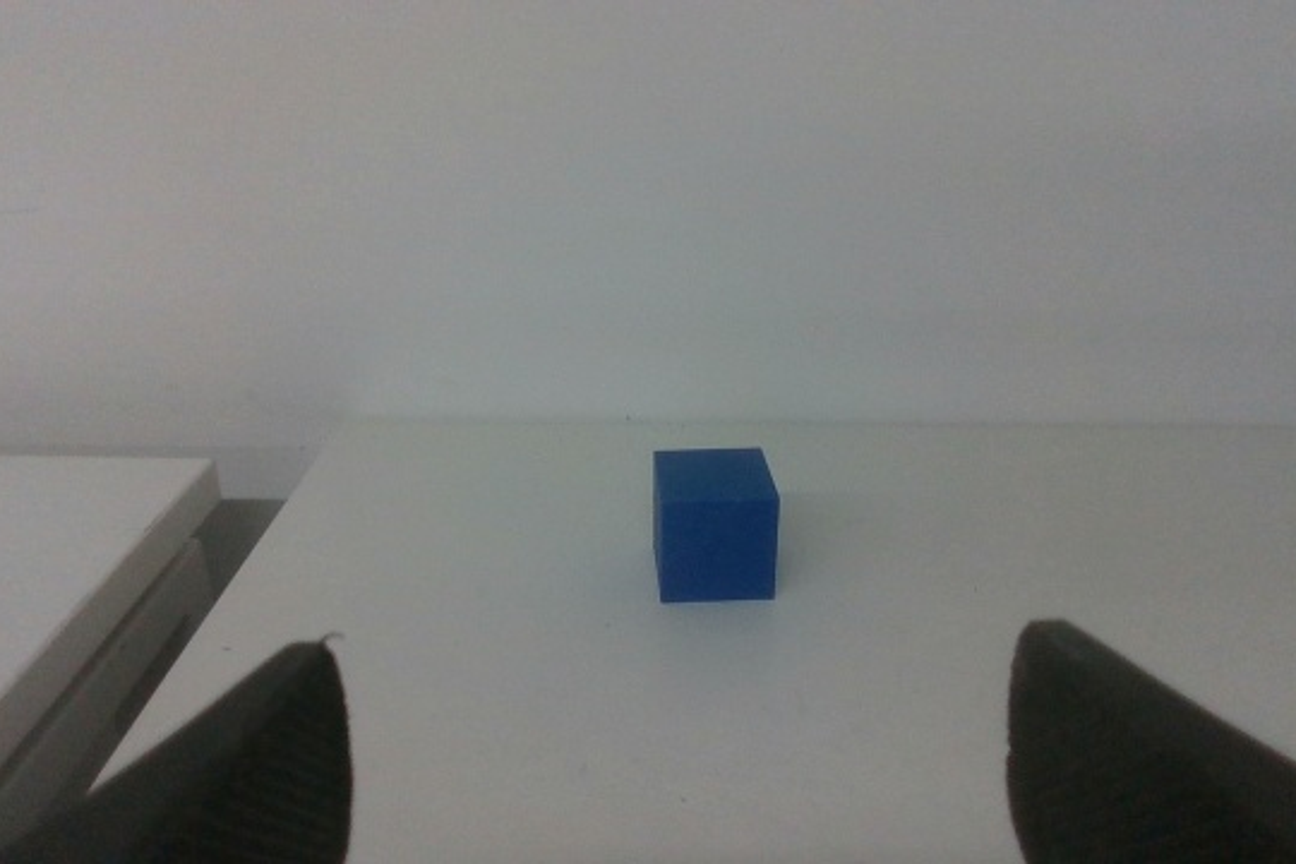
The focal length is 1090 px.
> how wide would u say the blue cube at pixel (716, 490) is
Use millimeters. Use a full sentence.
The real-world width of the blue cube at pixel (716, 490) is close to 50mm.
